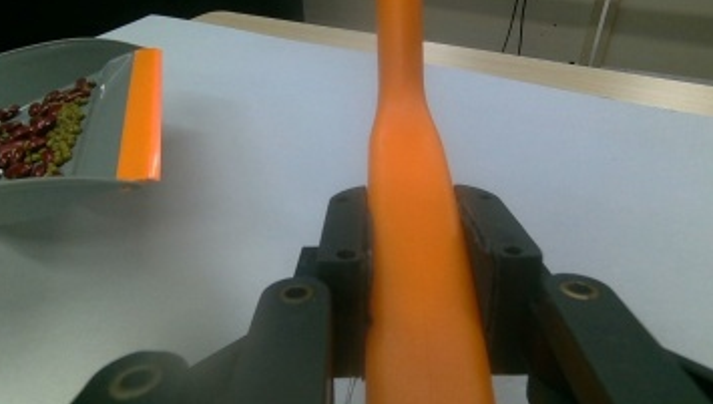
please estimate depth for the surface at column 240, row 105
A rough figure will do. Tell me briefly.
The surface at column 240, row 105 lies at roughly 36 cm from the camera.
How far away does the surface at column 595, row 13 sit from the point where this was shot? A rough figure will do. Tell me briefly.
The camera sees the surface at column 595, row 13 at a depth of 121 cm.
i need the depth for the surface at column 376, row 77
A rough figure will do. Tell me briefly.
In this image, the depth of the surface at column 376, row 77 is roughly 38 cm.
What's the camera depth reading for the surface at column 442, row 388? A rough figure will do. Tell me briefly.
In camera coordinates, the surface at column 442, row 388 has a depth of 7 cm.
